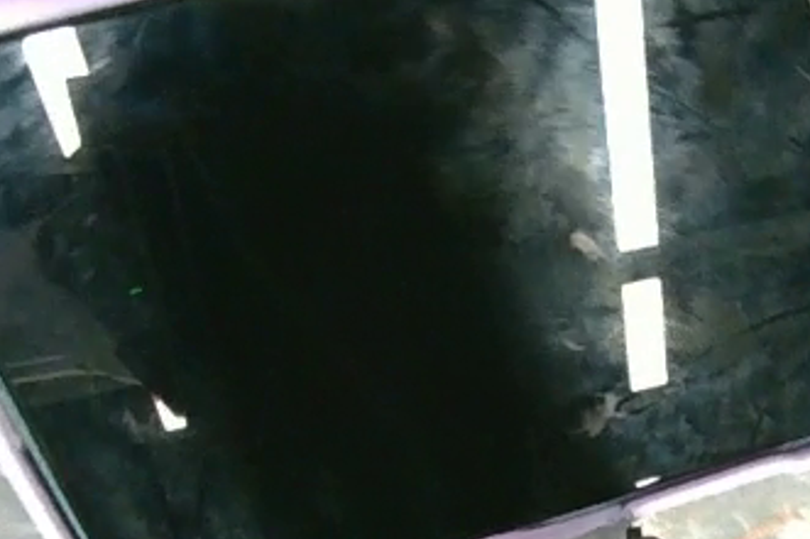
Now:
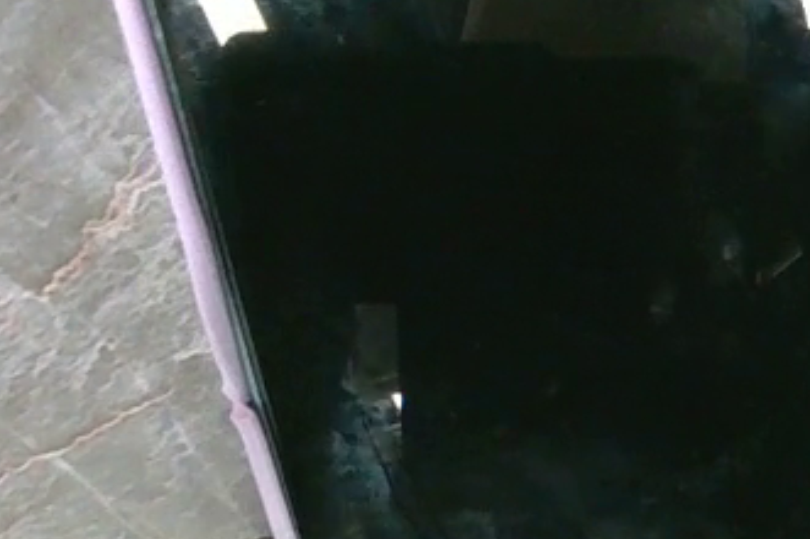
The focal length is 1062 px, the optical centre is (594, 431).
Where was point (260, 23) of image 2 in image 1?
out of view
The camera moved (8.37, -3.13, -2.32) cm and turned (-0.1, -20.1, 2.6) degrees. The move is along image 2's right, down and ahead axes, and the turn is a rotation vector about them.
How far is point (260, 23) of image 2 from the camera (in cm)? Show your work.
In image 1: out of view, so can't triangulate
Depth by eye: about 11.1 cm
